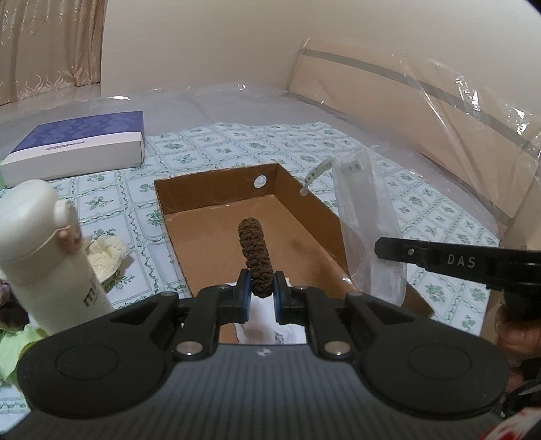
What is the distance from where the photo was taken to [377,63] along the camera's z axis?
109.1cm

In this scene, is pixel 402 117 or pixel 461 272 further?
pixel 402 117

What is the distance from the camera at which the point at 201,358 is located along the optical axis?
0.056 meters

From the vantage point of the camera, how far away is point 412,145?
3.399 feet

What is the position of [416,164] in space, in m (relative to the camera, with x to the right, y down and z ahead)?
(0.607, -0.202, 0.860)

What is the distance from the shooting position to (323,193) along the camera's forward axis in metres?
0.513

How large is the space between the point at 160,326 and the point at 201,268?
0.241 m

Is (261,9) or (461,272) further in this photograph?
(261,9)

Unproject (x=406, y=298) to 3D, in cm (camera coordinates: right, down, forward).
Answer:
(16.6, 9.7, 24.8)

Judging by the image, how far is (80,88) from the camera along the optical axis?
1.224 m

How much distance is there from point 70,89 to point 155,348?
6.500 feet

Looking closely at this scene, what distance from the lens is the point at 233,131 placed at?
0.708 m

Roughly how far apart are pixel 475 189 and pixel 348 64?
3.232 ft

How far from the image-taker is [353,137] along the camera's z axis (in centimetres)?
94.3

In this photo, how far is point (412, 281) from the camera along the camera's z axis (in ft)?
1.136

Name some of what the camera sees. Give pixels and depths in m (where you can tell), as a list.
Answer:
- cream bottle [44, 254]
- white cloth [256, 330]: 0.230 m
- pale yellow cloth [104, 255]: 0.268 m
- brown hair tie [255, 252]
- open cardboard box [304, 216]: 0.399 m

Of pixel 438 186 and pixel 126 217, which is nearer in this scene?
pixel 126 217

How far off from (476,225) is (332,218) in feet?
1.997
